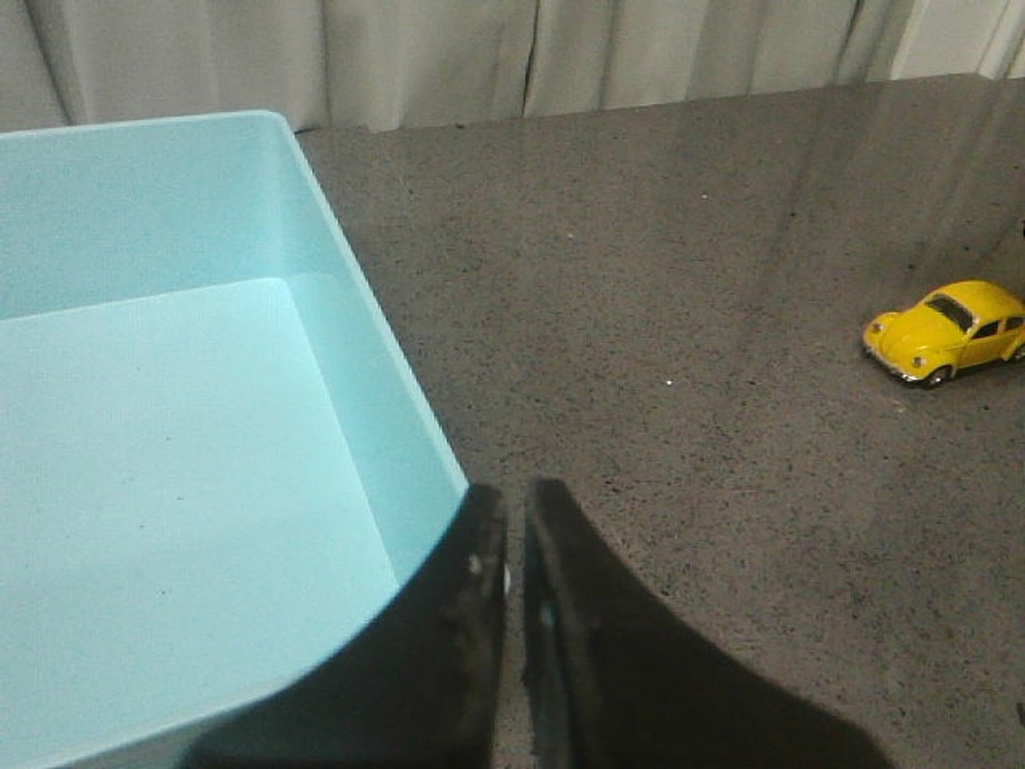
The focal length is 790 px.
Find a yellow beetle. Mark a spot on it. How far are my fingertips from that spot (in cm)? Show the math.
Where the fingertips would meet: pixel (510, 576), depth ≈ 11.6 cm
Yellow beetle: pixel (966, 324), depth ≈ 44.5 cm
Ahead = object depth - fingertip depth = 44.5 - 11.6 = 32.9 cm
Right of the fingertips ≈ 25.4 cm
Down from the fingertips ≈ -4.9 cm
Total distance = √(ahead² + right² + down²) = √(32.9² + 25.4² + (-4.9)²) = 41.9 cm
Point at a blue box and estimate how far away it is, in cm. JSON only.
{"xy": [229, 471], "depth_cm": 36.0}
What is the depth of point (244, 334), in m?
0.432
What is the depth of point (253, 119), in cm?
40.9
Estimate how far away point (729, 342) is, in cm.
47.0
